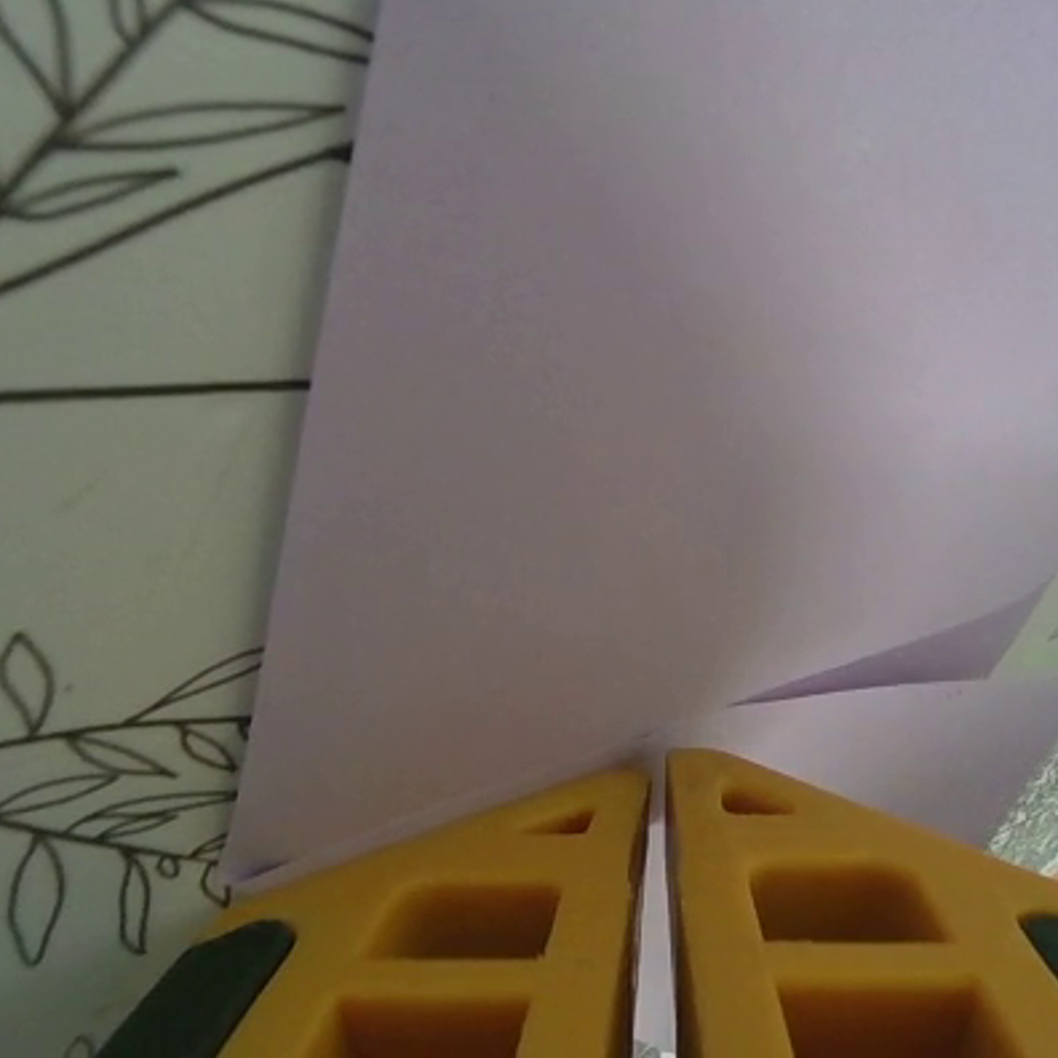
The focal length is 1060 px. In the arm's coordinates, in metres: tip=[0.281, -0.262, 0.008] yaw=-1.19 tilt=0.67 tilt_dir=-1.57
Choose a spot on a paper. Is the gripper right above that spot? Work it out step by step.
Paper: at (834, 142)
Spot straight below the gripper: (638, 793)
Error right in the picture ≈ 0.016 m
Error up in the picture ≈ 0.058 m
Picture right, in the arm's axes = (cos(yaw), sin(yaw)) = (cos(-1.19), sin(-1.19)) = (0.372, -0.928)
Picture up, in the arm's axes = (-sin(yaw), cos(yaw)) = (0.928, 0.372)
Move = error right × picture right + error up × picture up = 0.016 × (0.372, -0.928) + 0.058 × (0.928, 0.372) = (0.060, 0.007) m
New position = tip + move = (0.281, -0.262) + (0.060, 0.007) = (0.341, -0.255) m
Length of the move = √(0.060² + 0.007²) = 0.060 m
Lined up (within 0.02 m)? 0.060 ≥ 0.02, so no
